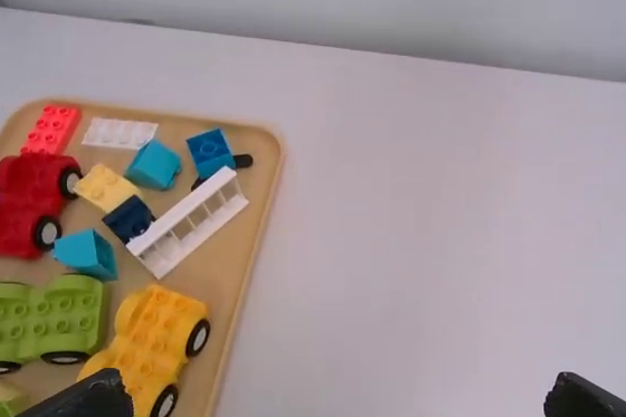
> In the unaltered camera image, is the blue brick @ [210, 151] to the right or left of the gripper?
left
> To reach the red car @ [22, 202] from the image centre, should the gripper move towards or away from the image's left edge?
towards
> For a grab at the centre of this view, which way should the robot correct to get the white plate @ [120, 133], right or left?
left
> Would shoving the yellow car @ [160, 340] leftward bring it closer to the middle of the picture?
no
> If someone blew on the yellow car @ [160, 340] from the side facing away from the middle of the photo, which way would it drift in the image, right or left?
right
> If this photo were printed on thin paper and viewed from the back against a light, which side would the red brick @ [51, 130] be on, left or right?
right
